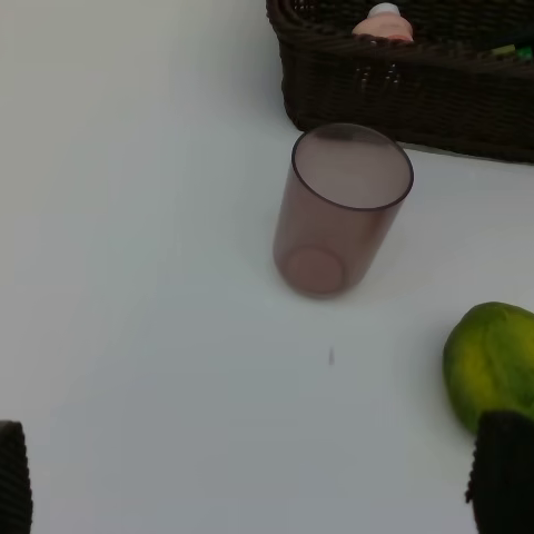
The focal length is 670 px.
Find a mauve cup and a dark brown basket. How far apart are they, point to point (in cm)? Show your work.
Mauve cup: at (339, 213), depth ~ 35.6 cm
Dark brown basket: at (428, 90), depth ~ 47.4 cm
Gap in the image plane ~ 12.5 cm
Depth gap = 47.4 - 35.6 = 11.8 cm
Total distance = sqrt(gap in the image plane**2 + depth gap**2) = sqrt(12.5**2 + 11.8**2) = 17.2 cm
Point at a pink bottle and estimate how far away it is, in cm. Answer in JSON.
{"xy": [384, 22], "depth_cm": 53.4}
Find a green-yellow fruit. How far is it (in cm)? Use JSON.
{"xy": [503, 361], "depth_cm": 36.1}
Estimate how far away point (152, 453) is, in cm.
36.4
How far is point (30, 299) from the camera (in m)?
0.413
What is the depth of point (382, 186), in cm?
39.2
